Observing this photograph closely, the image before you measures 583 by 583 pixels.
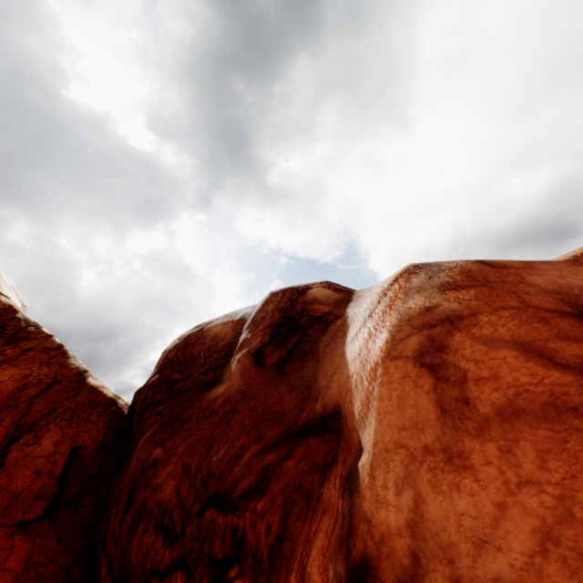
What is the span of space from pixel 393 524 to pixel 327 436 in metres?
2.21

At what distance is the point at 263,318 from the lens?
9.00m

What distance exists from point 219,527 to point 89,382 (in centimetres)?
943

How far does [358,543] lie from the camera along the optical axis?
10.6 feet

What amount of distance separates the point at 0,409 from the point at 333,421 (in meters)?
10.2

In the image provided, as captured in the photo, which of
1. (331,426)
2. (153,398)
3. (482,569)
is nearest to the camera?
(482,569)

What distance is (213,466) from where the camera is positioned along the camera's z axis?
18.5ft

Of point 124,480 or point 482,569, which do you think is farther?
point 124,480

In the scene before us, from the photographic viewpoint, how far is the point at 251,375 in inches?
284

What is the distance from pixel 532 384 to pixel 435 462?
1226mm

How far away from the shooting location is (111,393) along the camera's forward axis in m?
12.2

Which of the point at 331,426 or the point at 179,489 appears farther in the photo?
the point at 179,489

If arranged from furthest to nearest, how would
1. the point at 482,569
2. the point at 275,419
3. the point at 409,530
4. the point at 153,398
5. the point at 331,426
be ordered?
1. the point at 153,398
2. the point at 275,419
3. the point at 331,426
4. the point at 409,530
5. the point at 482,569

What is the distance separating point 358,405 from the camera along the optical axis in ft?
14.1

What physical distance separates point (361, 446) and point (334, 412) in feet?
4.40

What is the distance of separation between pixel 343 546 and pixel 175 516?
4.39 metres

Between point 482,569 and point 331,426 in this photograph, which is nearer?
point 482,569

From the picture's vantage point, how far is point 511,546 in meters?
2.39

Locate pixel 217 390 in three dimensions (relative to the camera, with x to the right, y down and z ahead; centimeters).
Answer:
(-213, 284, 837)

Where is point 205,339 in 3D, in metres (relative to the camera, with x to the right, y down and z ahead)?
(-3.46, 1.92, 11.72)

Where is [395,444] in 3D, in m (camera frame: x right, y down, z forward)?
(1.22, 1.78, 3.40)

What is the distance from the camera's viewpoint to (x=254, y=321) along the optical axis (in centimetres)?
921

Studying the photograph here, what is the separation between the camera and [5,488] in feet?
26.6
